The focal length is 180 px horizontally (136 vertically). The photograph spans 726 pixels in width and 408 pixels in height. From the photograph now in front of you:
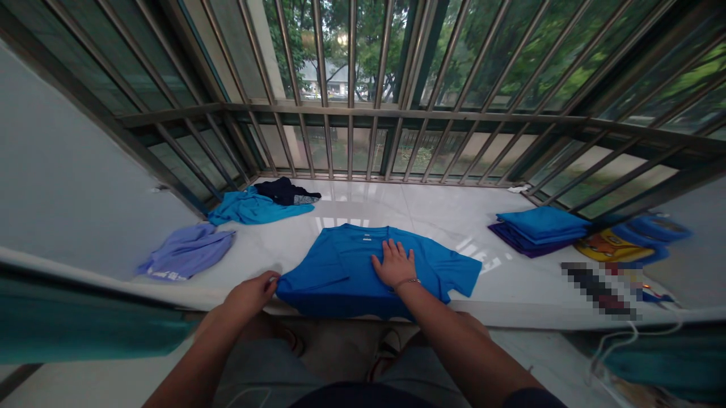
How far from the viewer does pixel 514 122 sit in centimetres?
68.8

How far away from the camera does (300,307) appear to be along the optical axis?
2.221ft

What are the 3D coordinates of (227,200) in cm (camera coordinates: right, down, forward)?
(-55.1, 0.9, 74.4)

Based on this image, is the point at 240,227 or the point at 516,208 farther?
the point at 516,208

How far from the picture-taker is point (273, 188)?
2.553ft

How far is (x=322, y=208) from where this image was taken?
124.5 centimetres

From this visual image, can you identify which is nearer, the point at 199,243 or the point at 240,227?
the point at 199,243

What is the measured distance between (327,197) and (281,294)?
29.25 inches

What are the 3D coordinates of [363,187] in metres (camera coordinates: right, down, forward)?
(0.032, -0.087, 1.034)

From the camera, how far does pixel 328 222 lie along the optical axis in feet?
4.51

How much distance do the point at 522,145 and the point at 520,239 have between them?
0.69 metres

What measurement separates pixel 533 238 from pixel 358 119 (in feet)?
2.80

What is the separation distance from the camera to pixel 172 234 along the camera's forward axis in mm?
583

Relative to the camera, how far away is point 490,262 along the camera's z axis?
3.831 ft

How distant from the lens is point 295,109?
26.62 inches

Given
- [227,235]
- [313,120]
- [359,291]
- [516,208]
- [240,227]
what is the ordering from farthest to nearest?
[516,208]
[313,120]
[240,227]
[227,235]
[359,291]

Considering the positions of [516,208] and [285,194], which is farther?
[516,208]

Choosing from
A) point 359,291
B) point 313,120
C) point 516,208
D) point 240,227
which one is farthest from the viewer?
point 516,208

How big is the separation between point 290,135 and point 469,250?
2.40 metres

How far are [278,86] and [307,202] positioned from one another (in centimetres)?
184.8

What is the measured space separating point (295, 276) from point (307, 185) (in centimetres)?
64.6

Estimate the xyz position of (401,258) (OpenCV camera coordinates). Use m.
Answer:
(0.134, 0.240, 0.534)

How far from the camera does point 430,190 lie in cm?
97.5
